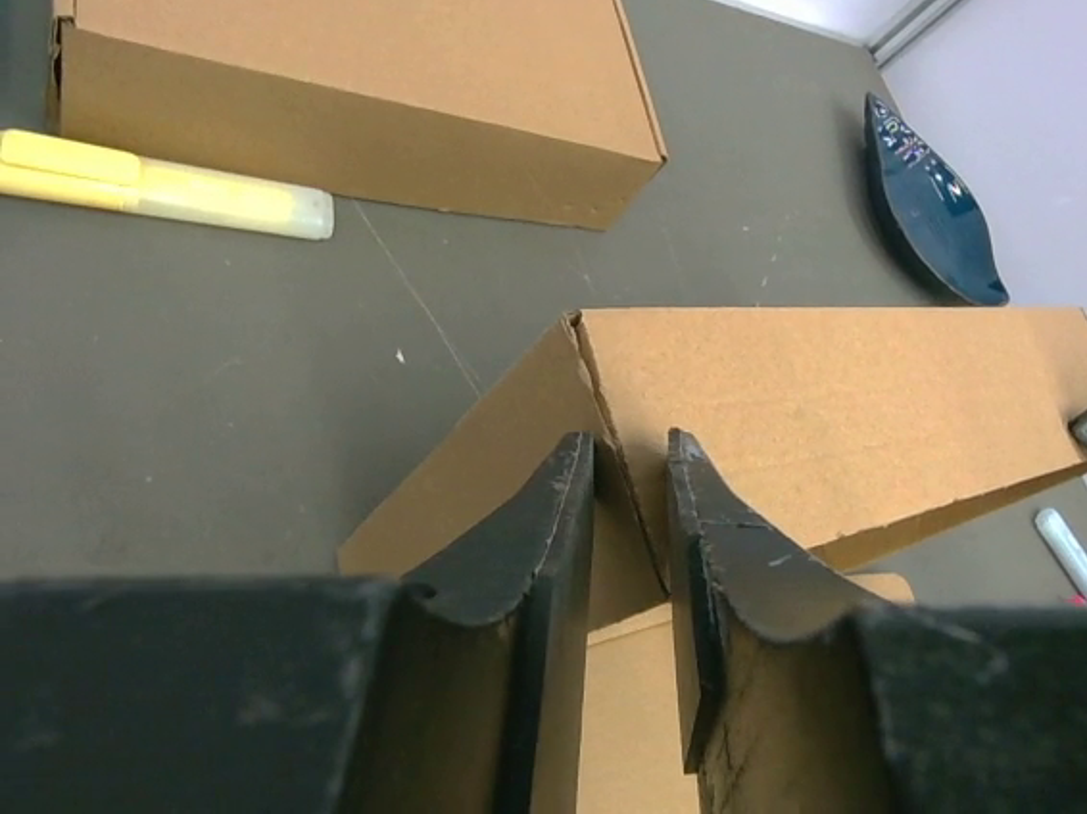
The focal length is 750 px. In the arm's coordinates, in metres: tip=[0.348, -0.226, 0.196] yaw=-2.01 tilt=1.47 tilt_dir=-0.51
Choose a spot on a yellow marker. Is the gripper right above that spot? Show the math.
Yellow marker: at (41, 166)
Spot straight below the gripper: (629, 451)
Offset right in the image ≈ -0.146 m
Offset up in the image ≈ 0.132 m
Image right, in the arm's axes = (cos(yaw), sin(yaw)) = (cos(-2.01), sin(-2.01)) = (-0.425, -0.905)
Image up, in the arm's axes = (-sin(yaw), cos(yaw)) = (0.905, -0.425)
Move = offset right * image right + offset up * image up = -0.146 * (-0.425, -0.905) + 0.132 * (0.905, -0.425) = (0.182, 0.076) m
Goal = tip + move = (0.348, -0.226) + (0.182, 0.076) = (0.530, -0.150) m
Distance to move = sqrt(0.182^2 + 0.076^2) = 0.197 m
Lined up (within 0.02 m)? 0.197 >= 0.02, so no
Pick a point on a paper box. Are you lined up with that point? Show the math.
Paper box: at (628, 726)
Spot straight below the gripper: (629, 451)
Offset right in the image ≈ 0.115 m
Offset up in the image ≈ -0.027 m
Image right, in the arm's axes = (cos(yaw), sin(yaw)) = (cos(-2.01), sin(-2.01)) = (-0.425, -0.905)
Image up, in the arm's axes = (-sin(yaw), cos(yaw)) = (0.905, -0.425)
Move = offset right * image right + offset up * image up = 0.115 * (-0.425, -0.905) + (-0.027) * (0.905, -0.425) = (-0.073, -0.093) m
Goal = tip + move = (0.348, -0.226) + (-0.073, -0.093) = (0.275, -0.319) m
Distance to move = sqrt((-0.073)^2 + (-0.093)^2) = 0.118 m
Lined up (within 0.02 m)? 0.118 >= 0.02, so no
